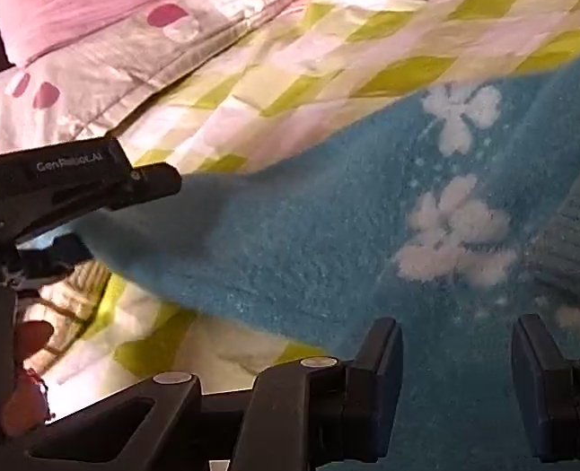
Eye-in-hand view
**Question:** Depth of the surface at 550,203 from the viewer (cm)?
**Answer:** 23.2 cm

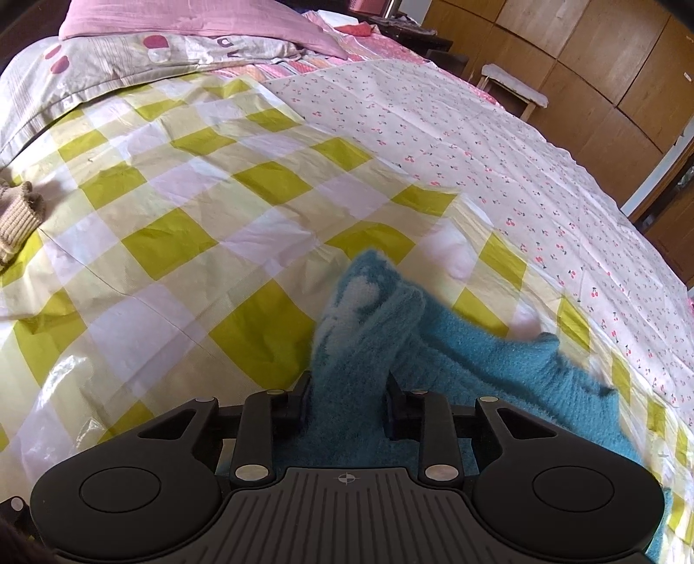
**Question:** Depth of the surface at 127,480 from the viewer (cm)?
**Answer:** 4.5 cm

